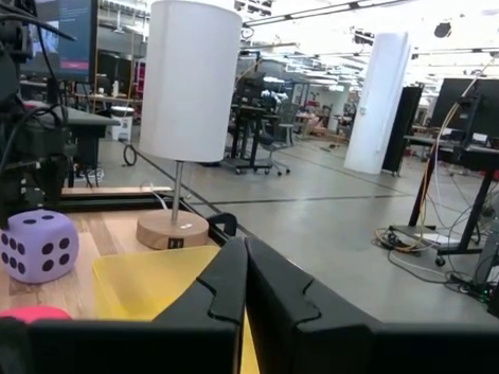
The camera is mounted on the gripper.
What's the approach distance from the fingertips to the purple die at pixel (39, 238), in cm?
31.3

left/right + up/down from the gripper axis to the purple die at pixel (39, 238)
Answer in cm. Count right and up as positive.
(-24.3, -16.6)

